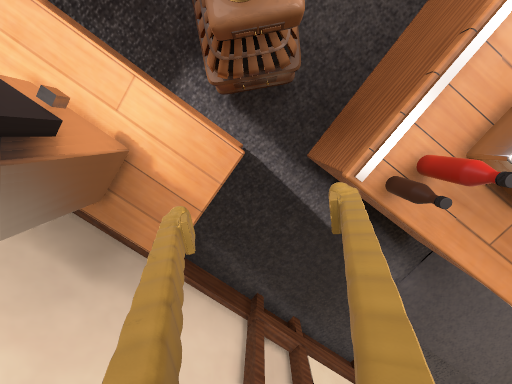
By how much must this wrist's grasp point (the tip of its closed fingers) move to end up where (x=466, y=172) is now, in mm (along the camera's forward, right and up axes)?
(324, 526, 70)

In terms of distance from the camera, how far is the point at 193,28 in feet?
4.712

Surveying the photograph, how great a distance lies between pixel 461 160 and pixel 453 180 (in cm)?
5.5

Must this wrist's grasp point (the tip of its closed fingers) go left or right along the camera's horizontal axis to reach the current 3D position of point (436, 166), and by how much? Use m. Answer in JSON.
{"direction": "right", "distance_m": 0.523}

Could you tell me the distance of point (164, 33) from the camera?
4.748 ft

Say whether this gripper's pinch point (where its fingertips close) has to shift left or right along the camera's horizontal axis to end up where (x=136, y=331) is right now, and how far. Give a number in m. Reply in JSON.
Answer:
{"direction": "left", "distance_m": 0.050}

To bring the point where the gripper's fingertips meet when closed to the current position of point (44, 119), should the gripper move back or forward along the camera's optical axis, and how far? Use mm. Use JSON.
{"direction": "forward", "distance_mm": 296}

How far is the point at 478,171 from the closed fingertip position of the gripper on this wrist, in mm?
619

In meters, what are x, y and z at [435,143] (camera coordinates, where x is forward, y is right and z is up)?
(0.713, 0.579, 0.156)

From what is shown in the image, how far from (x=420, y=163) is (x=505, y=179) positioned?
241 mm

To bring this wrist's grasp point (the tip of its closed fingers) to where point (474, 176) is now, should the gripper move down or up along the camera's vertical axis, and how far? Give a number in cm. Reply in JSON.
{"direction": "up", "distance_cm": 5.9}

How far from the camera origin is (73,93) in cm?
77.8

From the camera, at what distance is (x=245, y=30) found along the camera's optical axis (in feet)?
2.817

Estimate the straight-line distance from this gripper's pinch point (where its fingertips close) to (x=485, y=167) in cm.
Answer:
62.9

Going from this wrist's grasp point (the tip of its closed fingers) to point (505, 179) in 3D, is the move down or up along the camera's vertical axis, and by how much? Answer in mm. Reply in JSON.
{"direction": "up", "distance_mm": 49}

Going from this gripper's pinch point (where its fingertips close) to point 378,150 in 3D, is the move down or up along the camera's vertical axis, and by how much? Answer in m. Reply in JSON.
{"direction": "up", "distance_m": 0.154}

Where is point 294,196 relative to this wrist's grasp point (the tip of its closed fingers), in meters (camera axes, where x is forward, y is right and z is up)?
(1.465, 0.292, -0.013)

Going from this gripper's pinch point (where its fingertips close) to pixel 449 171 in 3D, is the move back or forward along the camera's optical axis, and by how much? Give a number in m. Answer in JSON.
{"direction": "forward", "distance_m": 0.368}

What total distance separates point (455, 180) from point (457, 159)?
6.0cm

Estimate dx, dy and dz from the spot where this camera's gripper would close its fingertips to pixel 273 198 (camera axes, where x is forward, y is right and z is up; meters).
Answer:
(1.473, 0.131, -0.029)
